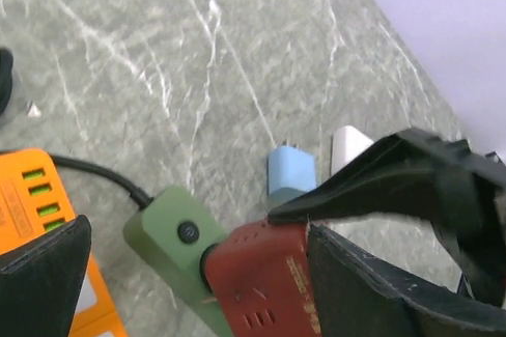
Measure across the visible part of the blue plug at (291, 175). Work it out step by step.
True size: about 4.5 cm
Opposite edges: (268, 175), (316, 175)
Size in pixels = 316 - 268 = 48 px
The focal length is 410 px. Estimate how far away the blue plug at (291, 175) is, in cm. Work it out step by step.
Depth = focal length * true size / size in pixels = 410 * 4.5 / 48 = 38.4 cm
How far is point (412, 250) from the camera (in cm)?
46.2
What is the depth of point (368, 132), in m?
0.501
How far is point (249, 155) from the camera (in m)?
0.370
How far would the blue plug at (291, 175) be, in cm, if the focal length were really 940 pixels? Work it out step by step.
Depth = focal length * true size / size in pixels = 940 * 4.5 / 48 = 88.1 cm
